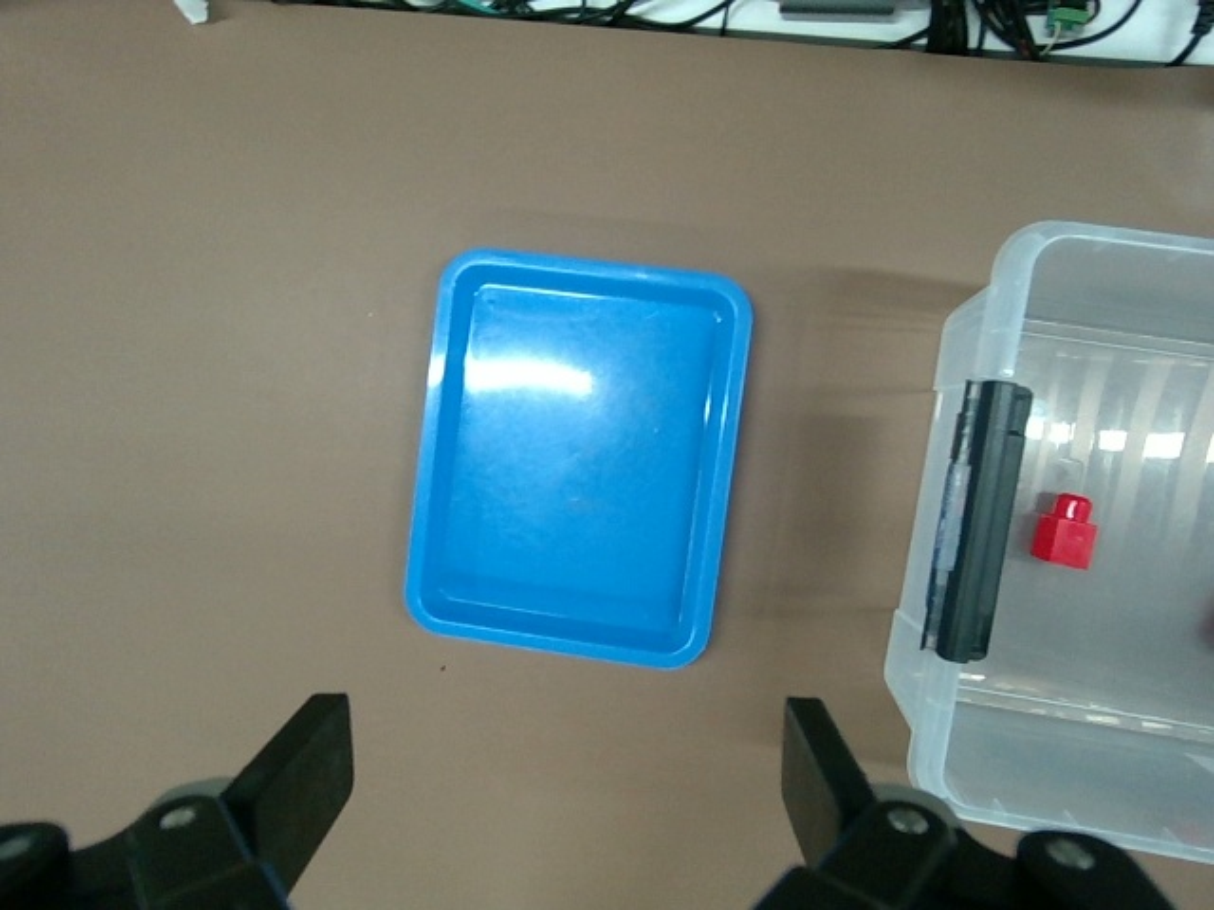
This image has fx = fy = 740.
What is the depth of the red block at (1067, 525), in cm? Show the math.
Actual size: about 5.8 cm
Opposite edges: (1058, 563), (1075, 493)
Apparent size = sqrt((1075 - 1058)^2 + (563 - 493)^2) = 72 px
Depth = focal length * actual size / apparent size = 740 * 5.8 / 72 = 59.6 cm
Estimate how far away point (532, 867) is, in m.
0.667
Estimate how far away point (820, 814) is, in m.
0.122
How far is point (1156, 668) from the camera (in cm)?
61.7
